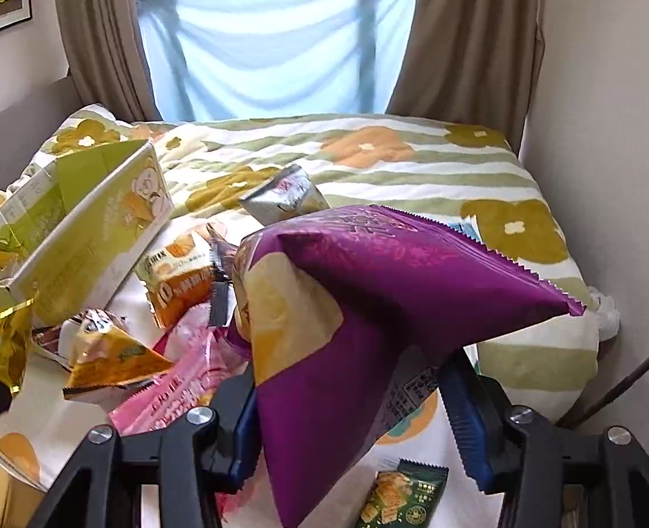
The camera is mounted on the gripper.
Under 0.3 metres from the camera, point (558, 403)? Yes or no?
No.
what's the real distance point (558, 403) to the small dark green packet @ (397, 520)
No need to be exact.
Approx. 0.43 metres.
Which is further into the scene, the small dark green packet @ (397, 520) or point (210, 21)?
Point (210, 21).
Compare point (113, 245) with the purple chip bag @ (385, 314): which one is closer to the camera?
The purple chip bag @ (385, 314).
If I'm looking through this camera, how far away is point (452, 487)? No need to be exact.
Approx. 0.18 metres.
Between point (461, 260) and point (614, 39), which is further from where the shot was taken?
Point (614, 39).
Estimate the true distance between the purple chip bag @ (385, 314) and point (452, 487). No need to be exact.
Approx. 0.18 metres.
